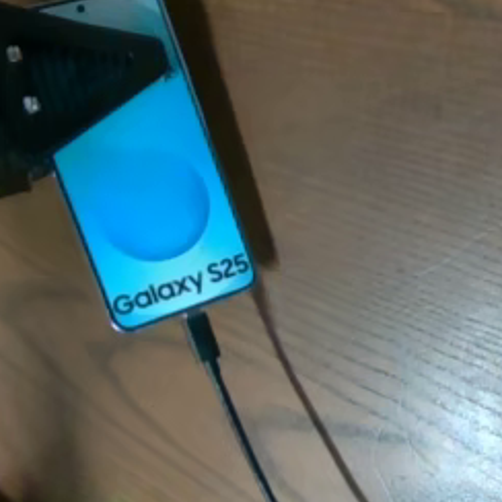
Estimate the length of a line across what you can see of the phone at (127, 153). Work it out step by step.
Real size ≈ 6.7 cm
Edge pixels: (59, 177), (207, 127)
Size in pixels = √((207 − 59)² + (177 − 127)²) = 156 px
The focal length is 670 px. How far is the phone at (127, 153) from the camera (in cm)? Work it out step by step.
Depth = focal length × real size / size in pixels = 670 × 6.7 / 156 = 28.8 cm
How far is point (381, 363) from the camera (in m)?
0.307
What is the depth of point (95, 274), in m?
0.290
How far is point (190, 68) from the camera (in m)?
0.321
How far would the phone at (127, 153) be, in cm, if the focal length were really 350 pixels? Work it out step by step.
Depth = focal length × real size / size in pixels = 350 × 6.7 / 156 = 15.0 cm
